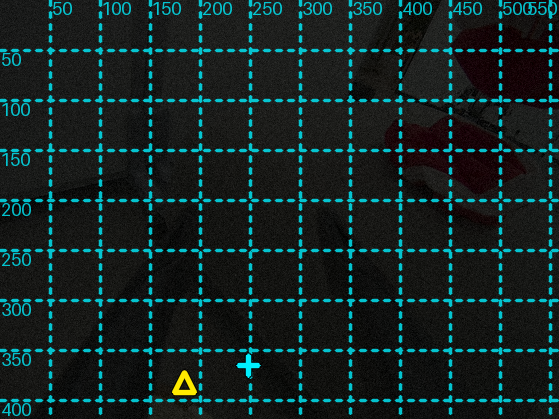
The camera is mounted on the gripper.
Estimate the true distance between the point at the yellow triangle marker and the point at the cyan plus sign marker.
about 0.111 m
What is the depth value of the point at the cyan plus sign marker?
about 0.495 m
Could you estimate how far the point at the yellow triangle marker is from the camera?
about 0.439 m
